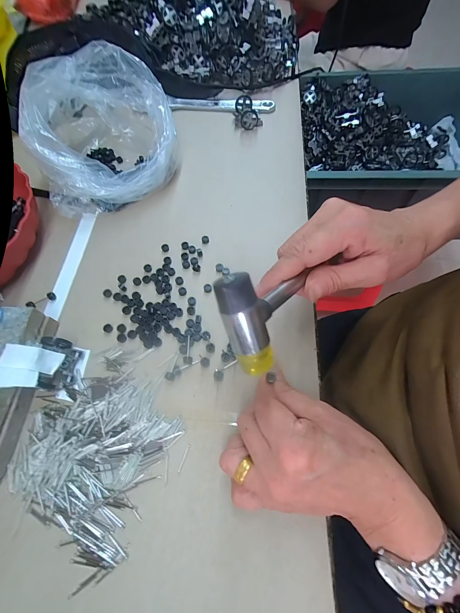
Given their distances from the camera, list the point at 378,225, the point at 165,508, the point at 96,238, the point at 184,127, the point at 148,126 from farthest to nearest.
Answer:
the point at 184,127
the point at 148,126
the point at 96,238
the point at 165,508
the point at 378,225

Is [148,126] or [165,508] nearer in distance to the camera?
[165,508]

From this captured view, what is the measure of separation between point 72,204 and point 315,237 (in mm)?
331

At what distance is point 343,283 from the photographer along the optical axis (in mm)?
197

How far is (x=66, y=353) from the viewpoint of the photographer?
0.268 meters

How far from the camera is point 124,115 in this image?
15.44 inches

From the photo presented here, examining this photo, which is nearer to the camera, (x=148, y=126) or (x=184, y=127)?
(x=148, y=126)

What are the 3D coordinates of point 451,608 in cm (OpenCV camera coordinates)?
(12.9, 17.6, 15.6)

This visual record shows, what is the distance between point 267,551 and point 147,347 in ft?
0.636

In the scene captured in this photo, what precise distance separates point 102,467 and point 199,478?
0.082 m

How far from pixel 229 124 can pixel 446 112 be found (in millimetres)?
605

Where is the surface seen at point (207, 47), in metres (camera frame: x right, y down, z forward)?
(-0.039, -0.437, 0.451)

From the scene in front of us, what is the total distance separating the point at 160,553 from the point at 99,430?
0.106 m

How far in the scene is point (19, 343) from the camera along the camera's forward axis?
245 millimetres

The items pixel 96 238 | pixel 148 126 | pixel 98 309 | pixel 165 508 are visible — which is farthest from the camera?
pixel 148 126

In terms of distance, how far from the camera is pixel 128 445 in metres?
0.233

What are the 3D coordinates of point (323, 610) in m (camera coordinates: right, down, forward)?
(0.065, 0.209, 0.184)

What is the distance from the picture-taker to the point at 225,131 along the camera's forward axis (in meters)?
0.428

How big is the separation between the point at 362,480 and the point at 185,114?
0.546m

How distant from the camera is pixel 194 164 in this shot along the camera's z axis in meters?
0.408

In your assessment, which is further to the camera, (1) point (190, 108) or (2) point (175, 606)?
(1) point (190, 108)

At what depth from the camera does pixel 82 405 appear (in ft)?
0.818

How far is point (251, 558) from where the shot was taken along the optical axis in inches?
7.82
